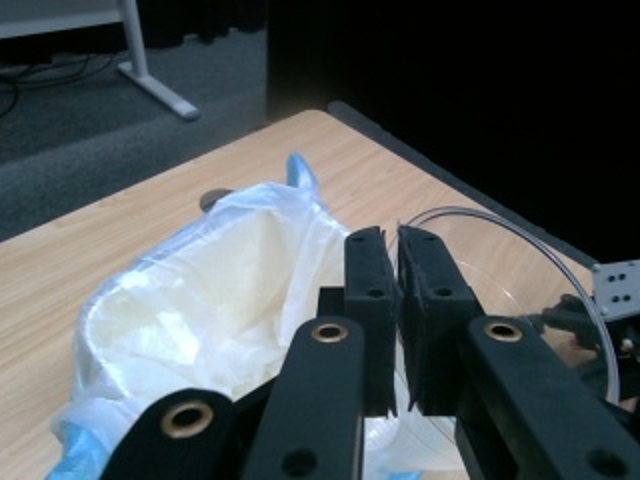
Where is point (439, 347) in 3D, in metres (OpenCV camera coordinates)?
(0.022, 0.020, 0.080)

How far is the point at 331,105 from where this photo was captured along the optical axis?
1349mm

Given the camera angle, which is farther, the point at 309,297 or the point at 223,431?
the point at 309,297

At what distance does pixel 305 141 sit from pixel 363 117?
71.6 centimetres

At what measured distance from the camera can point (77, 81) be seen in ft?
6.046

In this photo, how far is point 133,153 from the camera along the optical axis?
1566mm

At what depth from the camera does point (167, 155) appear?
1584 mm

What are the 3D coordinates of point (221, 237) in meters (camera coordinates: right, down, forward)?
(-0.062, -0.002, 0.276)

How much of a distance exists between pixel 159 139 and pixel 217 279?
150.3 cm

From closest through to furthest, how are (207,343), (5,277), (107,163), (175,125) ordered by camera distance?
(207,343), (5,277), (107,163), (175,125)

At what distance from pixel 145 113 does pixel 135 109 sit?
0.044m

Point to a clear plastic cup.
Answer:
(523, 291)

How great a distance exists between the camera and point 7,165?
4.747 ft

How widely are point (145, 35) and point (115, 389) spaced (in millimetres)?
2291

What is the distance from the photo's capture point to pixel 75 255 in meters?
0.429

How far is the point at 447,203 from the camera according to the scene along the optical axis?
0.559 m

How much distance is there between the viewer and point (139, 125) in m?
1.689

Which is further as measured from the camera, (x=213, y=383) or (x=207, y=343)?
(x=213, y=383)
